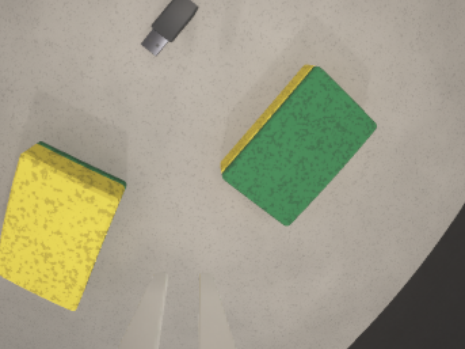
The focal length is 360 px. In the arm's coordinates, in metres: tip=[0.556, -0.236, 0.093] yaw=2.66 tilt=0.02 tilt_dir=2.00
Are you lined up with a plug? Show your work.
Plug: at (170, 23)
Going straight down, the gripper lands at: (187, 203)
Error right in the picture ≈ -0.010 m
Error up in the picture ≈ 0.117 m
Picture right, in the arm's axes = (cos(yaw), sin(yaw)) = (cos(2.66), sin(2.66)) = (-0.886, 0.463)
Picture up, in the arm's axes = (-sin(yaw), cos(yaw)) = (-0.463, -0.886)
Move = error right × picture right + error up × picture up = -0.010 × (-0.886, 0.463) + 0.117 × (-0.463, -0.886) = (-0.045, -0.108) m
Target = tip + move = (0.556, -0.236) + (-0.045, -0.108) = (0.511, -0.344) m
Length of the move = √((-0.045)² + (-0.108)²) = 0.117 m
Lined up (within 0.02 m)? 0.117 ≥ 0.02, so no
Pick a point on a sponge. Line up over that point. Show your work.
Sponge: at (297, 145)
Going straight down, the gripper lands at: (187, 203)
Error right in the picture ≈ 0.064 m
Error up in the picture ≈ 0.048 m
Picture right, in the arm's axes = (cos(yaw), sin(yaw)) = (cos(2.66), sin(2.66)) = (-0.886, 0.463)
Picture up, in the arm's axes = (-sin(yaw), cos(yaw)) = (-0.463, -0.886)
Move = error right × picture right + error up × picture up = 0.064 × (-0.886, 0.463) + 0.048 × (-0.463, -0.886) = (-0.079, -0.013) m
Target = tip + move = (0.556, -0.236) + (-0.079, -0.013) = (0.477, -0.249) m
Length of the move = √((-0.079)² + (-0.013)²) = 0.080 m
Lined up before moving (within 0.02 m)? 0.080 ≥ 0.02, so no
